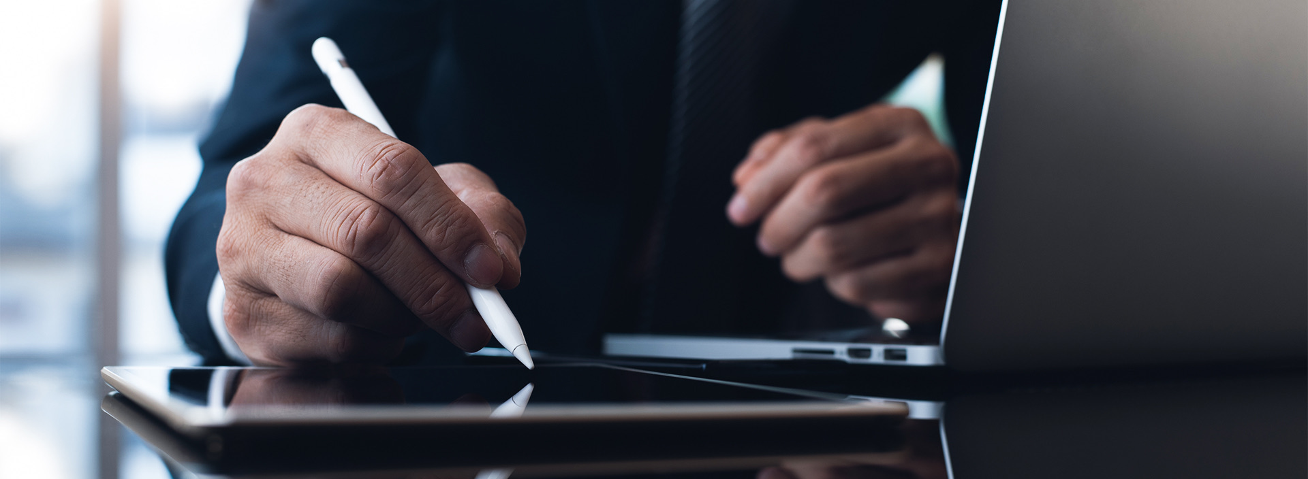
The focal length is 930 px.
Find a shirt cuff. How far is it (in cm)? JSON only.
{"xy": [223, 325], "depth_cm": 42.7}
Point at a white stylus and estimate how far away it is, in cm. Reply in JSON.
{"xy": [376, 118], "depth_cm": 33.6}
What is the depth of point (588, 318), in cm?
58.9
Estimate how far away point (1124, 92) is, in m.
0.293
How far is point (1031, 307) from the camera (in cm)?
29.0
